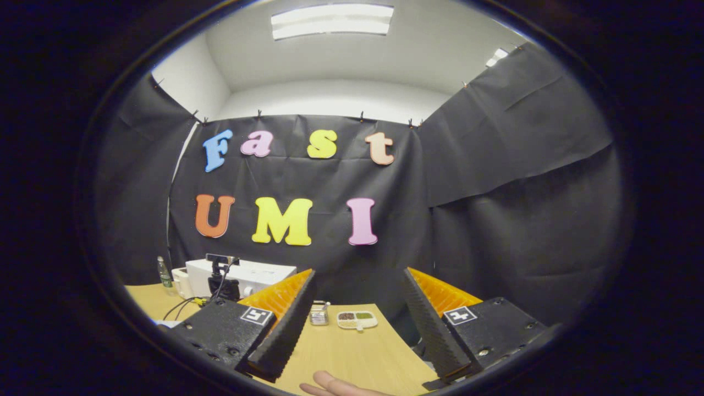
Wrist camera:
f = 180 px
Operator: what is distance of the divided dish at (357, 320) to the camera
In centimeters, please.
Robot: Roughly 57.8 cm.
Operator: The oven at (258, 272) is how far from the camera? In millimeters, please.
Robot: Roughly 560 mm.
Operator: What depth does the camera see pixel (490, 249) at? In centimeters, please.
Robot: Roughly 57.3 cm.
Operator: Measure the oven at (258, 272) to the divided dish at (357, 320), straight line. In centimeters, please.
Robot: Roughly 46.0 cm.
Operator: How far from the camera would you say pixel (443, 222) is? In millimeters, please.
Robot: Roughly 917 mm.
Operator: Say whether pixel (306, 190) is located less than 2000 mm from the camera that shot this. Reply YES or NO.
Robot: YES.
